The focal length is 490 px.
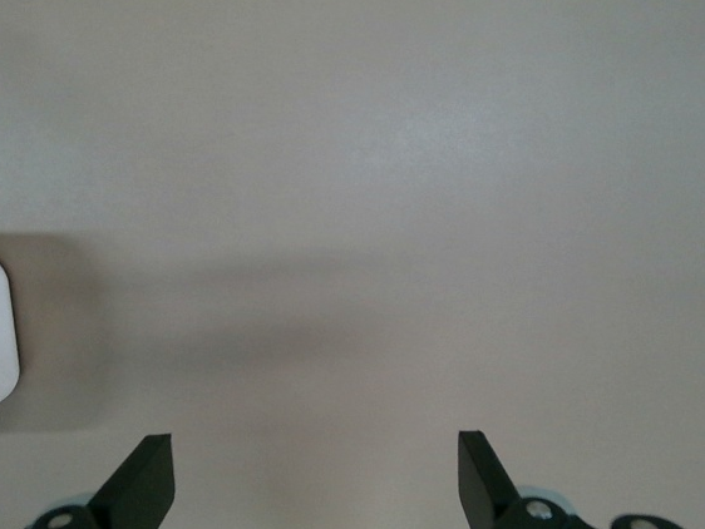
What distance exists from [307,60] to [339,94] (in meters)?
0.051

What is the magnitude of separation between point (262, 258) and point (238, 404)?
190 millimetres

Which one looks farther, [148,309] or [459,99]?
[148,309]

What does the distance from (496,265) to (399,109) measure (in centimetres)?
21.4

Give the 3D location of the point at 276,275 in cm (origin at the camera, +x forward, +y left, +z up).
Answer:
(58.5, 9.2, -1.3)

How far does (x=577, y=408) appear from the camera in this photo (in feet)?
1.987

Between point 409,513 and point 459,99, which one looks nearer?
point 459,99

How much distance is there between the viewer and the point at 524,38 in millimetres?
539

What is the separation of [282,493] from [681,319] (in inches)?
21.42

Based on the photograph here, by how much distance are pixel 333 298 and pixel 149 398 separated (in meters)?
0.268

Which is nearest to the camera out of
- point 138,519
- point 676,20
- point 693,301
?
point 138,519

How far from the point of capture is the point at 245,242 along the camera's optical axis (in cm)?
58.0

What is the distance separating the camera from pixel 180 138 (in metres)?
0.562

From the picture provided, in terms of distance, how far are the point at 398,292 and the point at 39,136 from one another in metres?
0.464

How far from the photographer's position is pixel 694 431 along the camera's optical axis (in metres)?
0.608

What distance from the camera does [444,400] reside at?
1.992ft

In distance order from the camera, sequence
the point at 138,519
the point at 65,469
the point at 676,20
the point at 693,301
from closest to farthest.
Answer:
1. the point at 138,519
2. the point at 676,20
3. the point at 693,301
4. the point at 65,469

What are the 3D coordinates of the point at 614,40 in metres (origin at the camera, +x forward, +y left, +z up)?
(0.537, -0.291, 0.249)

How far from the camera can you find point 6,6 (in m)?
0.542

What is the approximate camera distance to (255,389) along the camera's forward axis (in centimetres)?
60.9

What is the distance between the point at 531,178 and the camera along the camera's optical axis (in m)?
0.563

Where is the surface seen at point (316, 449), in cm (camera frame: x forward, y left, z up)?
(62.0, 4.6, -23.7)

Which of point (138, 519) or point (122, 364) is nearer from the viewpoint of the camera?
point (138, 519)
